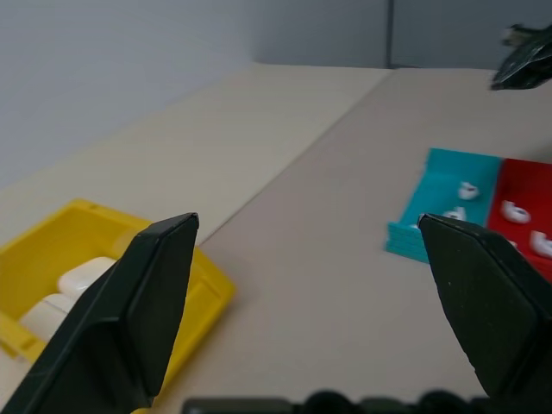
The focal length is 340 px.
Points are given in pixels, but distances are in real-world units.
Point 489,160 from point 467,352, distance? 33.7 centimetres.
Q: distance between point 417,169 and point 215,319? 29.2 centimetres.
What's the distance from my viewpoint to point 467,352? 7.6 centimetres.
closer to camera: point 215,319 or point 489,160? Point 215,319.
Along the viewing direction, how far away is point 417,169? 40.1 centimetres.
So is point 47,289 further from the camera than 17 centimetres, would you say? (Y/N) Y.
